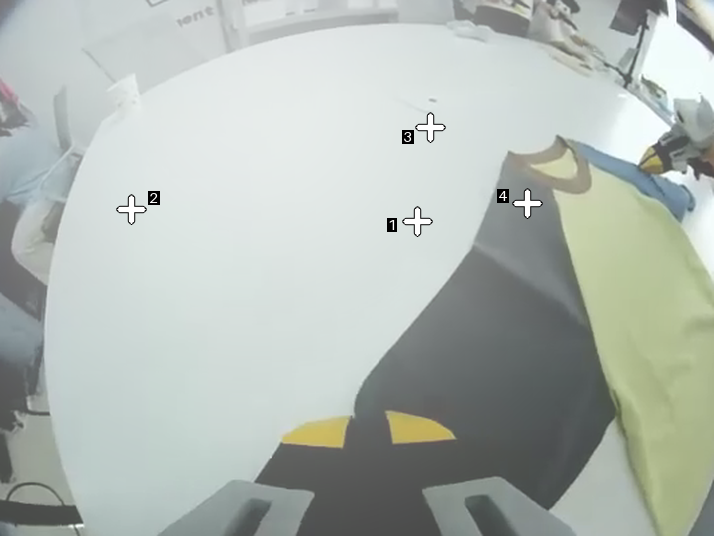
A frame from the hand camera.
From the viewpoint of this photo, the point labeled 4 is 19.1 cm away.
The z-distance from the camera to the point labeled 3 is 25.1 cm.
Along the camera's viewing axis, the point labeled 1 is 18.4 cm out.
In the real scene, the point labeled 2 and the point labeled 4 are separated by 35.1 cm, point to point.
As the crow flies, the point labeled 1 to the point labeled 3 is 13.2 cm.
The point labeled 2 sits 20.8 cm from the camera.
